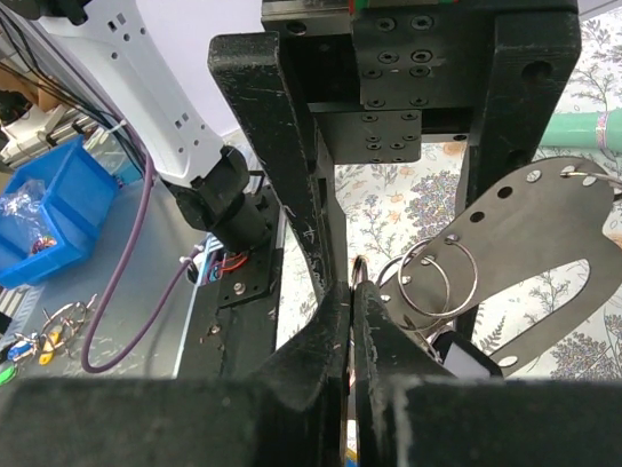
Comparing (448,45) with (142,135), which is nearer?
(448,45)

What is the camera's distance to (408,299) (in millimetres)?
160

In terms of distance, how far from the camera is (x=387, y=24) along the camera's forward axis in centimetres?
13.4

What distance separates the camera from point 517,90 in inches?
5.16

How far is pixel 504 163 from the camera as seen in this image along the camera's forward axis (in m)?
0.152

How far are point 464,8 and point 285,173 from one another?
7.4cm

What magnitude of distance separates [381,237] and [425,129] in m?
0.365

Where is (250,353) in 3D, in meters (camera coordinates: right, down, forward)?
(-0.063, 0.127, 0.535)

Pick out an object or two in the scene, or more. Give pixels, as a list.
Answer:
- keyring [358,269]

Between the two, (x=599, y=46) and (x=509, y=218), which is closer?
(x=509, y=218)

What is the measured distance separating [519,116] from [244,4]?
2.289ft

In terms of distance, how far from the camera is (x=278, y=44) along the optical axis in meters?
0.135

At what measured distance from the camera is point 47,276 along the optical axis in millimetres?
872

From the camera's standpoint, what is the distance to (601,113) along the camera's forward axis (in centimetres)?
45.2

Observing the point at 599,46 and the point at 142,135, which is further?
the point at 599,46

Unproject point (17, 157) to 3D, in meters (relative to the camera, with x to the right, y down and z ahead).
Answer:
(-0.789, -0.206, 1.402)

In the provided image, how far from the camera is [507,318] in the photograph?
1.347ft

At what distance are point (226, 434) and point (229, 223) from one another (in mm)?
576
